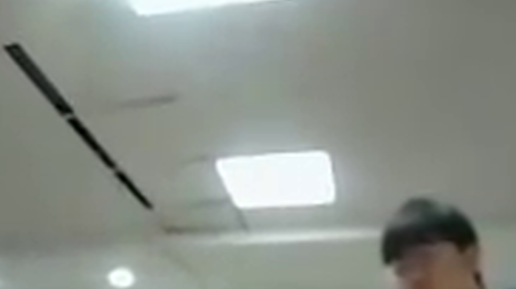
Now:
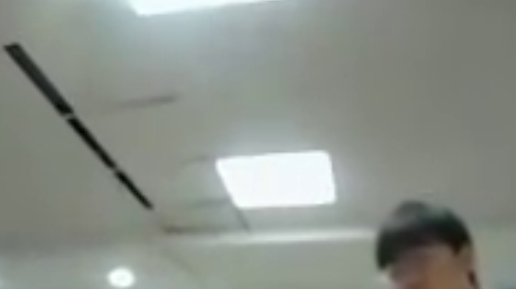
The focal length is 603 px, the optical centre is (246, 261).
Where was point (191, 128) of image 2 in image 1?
[191, 128]
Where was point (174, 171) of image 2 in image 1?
[174, 171]
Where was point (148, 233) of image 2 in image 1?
[148, 233]
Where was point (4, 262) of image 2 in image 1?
[4, 262]
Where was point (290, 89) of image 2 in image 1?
[290, 89]
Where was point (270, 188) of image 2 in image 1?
[270, 188]
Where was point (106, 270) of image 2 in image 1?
[106, 270]
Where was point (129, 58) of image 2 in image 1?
[128, 58]
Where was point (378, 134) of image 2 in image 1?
[378, 134]
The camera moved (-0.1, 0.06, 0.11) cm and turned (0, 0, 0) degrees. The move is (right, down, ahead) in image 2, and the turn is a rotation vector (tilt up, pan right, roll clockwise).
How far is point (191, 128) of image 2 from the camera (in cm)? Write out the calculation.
Match in image 1: (191, 128)
Lens distortion: small
With the camera's turn undone = (191, 128) rotated by (0, 0, 0) degrees = (191, 128)
Parallax in x = 191 - 191 = 0 px, too small to triangulate
Depth by eye ≈ 289.0 cm
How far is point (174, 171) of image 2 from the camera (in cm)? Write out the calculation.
Match in image 1: (174, 171)
Lens distortion: small
With the camera's turn undone = (174, 171) rotated by (0, 0, 0) degrees = (174, 171)
Parallax in x = 174 - 174 = 0 px, too small to triangulate
Depth by eye ≈ 336.1 cm
